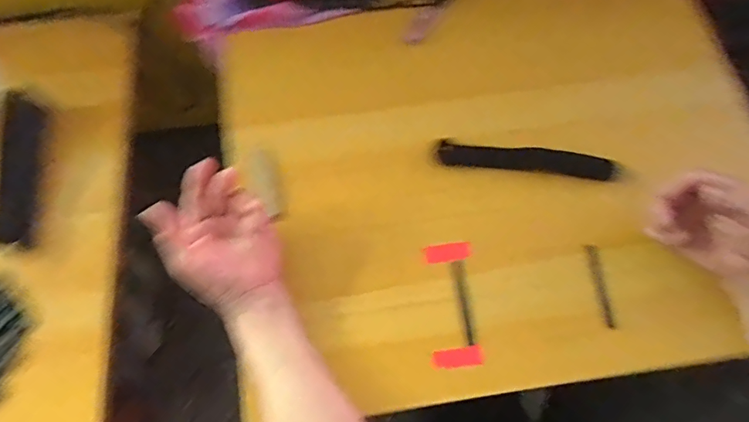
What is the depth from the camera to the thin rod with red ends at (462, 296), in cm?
46.2
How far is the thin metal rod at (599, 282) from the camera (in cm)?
46.3
